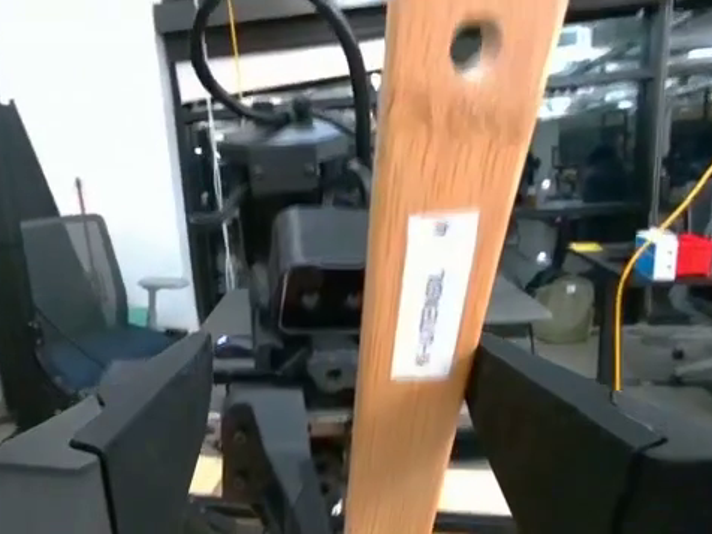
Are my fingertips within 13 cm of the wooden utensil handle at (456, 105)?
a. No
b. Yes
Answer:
b
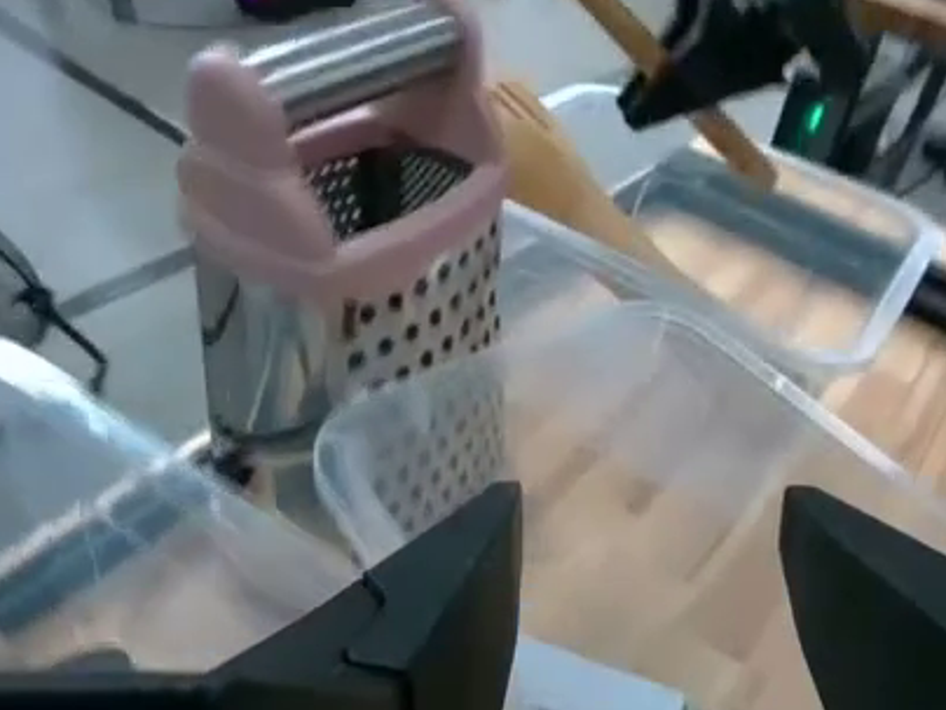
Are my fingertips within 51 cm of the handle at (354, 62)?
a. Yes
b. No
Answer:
a
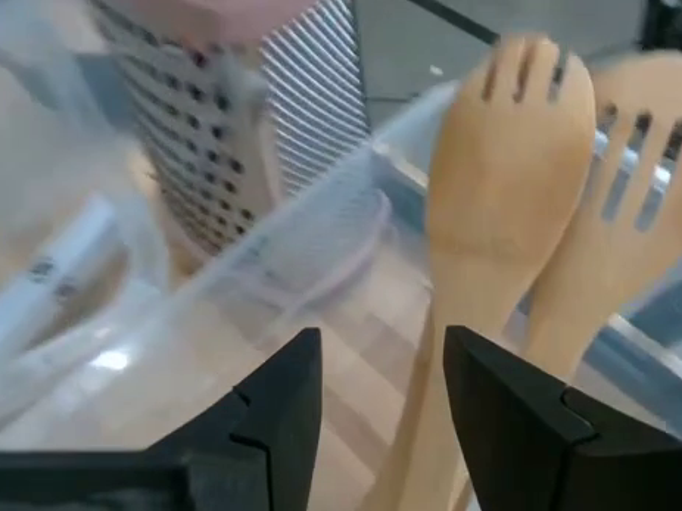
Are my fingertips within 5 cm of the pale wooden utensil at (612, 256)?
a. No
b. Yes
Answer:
a
